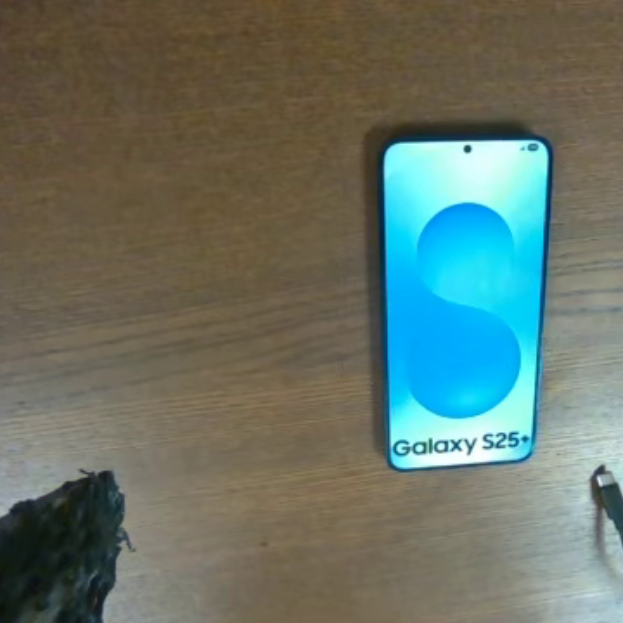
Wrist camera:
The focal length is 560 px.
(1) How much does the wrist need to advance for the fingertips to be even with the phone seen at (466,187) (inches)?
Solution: 6.7 inches
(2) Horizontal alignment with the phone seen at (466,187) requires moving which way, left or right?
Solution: right
